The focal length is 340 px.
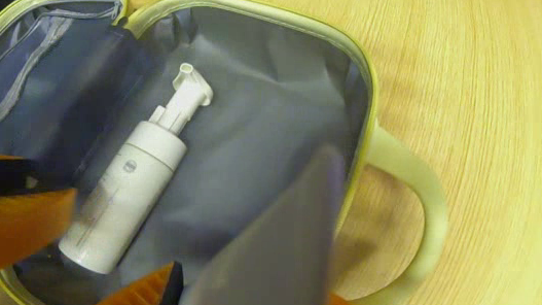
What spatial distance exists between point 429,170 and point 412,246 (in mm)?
75

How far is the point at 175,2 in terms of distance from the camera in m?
0.278

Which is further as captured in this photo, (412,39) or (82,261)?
(412,39)

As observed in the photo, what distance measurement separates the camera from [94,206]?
0.724 feet

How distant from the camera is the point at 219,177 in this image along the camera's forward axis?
10.65 inches

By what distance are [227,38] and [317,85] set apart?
0.102 m

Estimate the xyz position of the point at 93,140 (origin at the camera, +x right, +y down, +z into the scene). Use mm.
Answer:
(-156, -9, 259)

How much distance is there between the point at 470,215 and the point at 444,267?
0.056m

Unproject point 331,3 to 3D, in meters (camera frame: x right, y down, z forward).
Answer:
(0.079, -0.197, 0.351)

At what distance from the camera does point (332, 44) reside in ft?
0.846

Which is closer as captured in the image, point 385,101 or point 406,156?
point 406,156

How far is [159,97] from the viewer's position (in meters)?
0.302

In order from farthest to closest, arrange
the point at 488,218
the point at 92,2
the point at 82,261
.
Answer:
the point at 92,2 > the point at 488,218 > the point at 82,261

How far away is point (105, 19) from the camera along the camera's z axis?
306 millimetres

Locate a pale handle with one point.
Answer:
[436, 211]

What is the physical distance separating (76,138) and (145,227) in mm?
103

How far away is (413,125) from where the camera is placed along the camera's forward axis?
288 millimetres

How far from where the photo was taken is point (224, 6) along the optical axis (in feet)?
0.911
